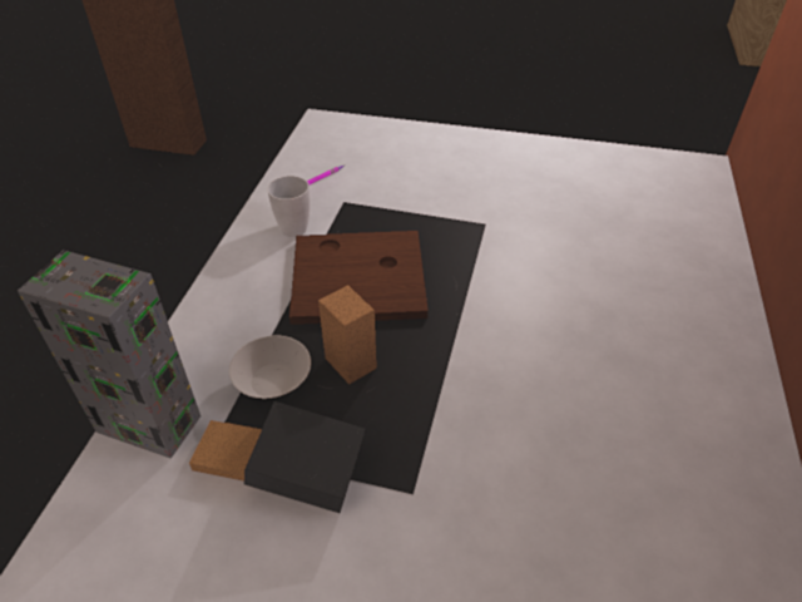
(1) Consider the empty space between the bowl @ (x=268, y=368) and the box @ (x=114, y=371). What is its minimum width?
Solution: around 4 cm
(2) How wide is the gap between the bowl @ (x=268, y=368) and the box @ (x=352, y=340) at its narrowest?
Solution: around 2 cm
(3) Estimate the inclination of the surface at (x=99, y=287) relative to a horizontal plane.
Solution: around 0 deg
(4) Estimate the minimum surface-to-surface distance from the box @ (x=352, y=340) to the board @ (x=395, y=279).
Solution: around 4 cm
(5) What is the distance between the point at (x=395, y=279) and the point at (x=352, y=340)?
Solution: around 17 cm
